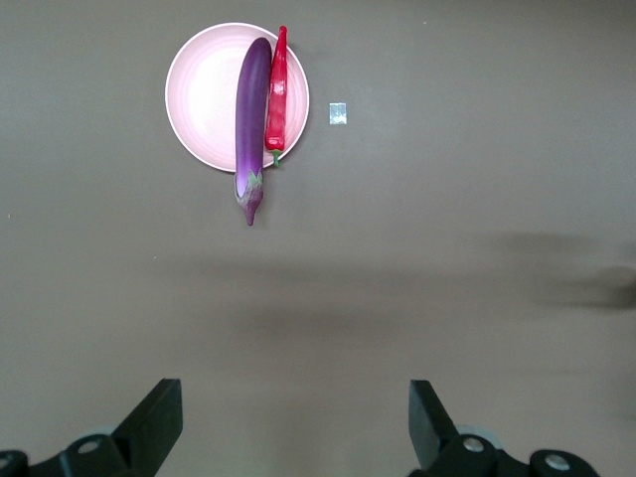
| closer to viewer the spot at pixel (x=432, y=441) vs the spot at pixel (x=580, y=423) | the spot at pixel (x=432, y=441) |
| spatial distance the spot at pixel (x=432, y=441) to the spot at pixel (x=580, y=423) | 70 cm |
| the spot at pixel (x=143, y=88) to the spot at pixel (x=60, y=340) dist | 41 cm |
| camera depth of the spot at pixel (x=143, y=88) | 54 cm |
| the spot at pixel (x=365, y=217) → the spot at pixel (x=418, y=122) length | 16 cm |
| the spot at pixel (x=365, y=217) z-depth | 58 cm |
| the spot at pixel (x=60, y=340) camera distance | 60 cm |
